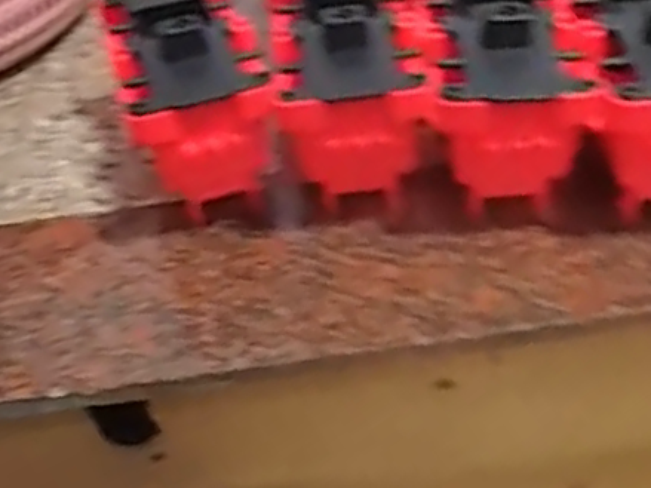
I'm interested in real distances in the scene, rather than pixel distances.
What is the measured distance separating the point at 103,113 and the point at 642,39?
1.105ft

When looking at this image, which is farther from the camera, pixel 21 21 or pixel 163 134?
pixel 21 21

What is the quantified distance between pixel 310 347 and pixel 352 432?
6.85 inches

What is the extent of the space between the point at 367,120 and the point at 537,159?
0.290 ft

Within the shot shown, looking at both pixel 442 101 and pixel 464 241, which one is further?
pixel 464 241

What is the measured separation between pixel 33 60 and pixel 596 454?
504 millimetres

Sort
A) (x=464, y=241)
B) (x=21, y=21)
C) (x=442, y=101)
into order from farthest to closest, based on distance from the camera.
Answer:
1. (x=21, y=21)
2. (x=464, y=241)
3. (x=442, y=101)

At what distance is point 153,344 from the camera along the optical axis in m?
0.45

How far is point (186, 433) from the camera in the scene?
0.57m

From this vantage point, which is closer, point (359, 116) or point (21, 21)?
point (359, 116)

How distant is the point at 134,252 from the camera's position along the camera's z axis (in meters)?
0.50

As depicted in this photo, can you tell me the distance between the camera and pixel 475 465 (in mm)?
620

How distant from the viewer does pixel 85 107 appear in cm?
60.8

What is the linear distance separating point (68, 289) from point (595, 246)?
0.922 feet

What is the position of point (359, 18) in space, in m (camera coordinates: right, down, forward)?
(0.018, -0.117, 0.461)

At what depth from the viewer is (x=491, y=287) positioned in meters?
0.45

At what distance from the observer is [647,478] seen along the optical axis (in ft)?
2.13

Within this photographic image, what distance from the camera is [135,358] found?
43.9 cm

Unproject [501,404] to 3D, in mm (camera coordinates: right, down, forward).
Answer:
(116, 105, 574)

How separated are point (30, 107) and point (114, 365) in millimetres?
259

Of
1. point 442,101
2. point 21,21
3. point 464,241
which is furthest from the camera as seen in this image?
point 21,21

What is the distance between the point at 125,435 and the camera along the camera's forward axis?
0.56m

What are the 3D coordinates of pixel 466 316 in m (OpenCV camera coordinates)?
(0.070, 0.036, 0.435)
